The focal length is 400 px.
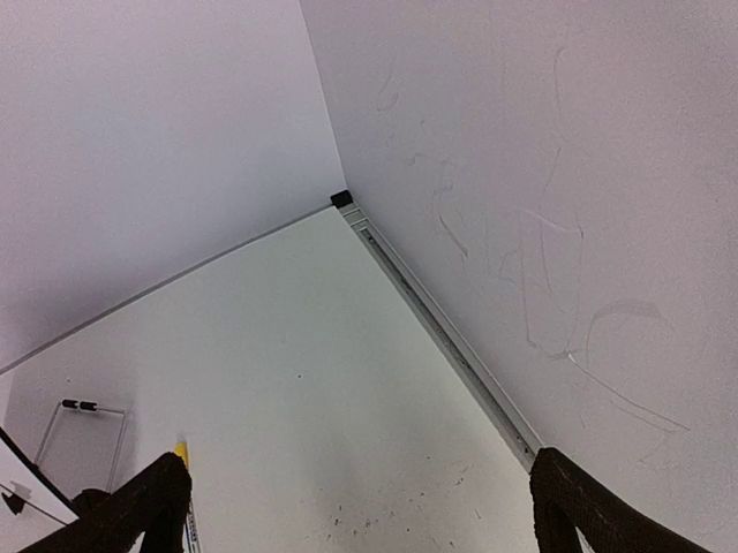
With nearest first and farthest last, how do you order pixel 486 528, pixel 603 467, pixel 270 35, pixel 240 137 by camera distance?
pixel 603 467 < pixel 486 528 < pixel 270 35 < pixel 240 137

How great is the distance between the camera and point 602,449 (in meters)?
0.226

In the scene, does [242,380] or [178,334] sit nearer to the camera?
[242,380]

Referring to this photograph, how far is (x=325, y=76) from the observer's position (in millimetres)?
478

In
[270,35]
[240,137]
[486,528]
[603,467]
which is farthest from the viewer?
[240,137]

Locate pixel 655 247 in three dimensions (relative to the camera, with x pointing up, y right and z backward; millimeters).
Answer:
(13, 129, -141)

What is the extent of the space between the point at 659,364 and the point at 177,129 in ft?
1.818

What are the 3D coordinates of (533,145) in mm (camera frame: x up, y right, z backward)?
(73, 95, -197)

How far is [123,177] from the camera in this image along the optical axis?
18.45 inches

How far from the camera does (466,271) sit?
13.34 inches

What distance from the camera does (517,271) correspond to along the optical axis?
0.268 metres

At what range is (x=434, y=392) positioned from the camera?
1.167 feet

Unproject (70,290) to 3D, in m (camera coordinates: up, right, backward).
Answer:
(-0.022, -0.461, -0.518)

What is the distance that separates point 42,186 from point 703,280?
658 millimetres

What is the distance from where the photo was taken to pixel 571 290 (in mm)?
216

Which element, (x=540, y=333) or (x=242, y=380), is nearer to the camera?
(x=540, y=333)

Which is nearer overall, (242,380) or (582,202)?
(582,202)

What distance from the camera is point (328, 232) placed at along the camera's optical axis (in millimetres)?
551

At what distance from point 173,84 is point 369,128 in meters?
0.261

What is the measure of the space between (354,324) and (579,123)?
319 mm

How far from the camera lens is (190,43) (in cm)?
40.4

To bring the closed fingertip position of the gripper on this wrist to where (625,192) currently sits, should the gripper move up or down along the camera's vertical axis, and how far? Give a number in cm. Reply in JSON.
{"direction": "up", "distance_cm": 8.9}

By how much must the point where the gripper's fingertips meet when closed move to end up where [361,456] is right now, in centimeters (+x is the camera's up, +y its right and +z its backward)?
(-10.6, -0.1, -23.0)

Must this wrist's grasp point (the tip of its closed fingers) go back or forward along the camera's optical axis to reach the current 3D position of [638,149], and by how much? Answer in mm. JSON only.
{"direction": "forward", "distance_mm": 36}

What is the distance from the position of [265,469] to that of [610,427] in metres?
0.287

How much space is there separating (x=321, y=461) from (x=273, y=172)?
16.18 inches

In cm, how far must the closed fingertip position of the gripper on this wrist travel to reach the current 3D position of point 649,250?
15.1
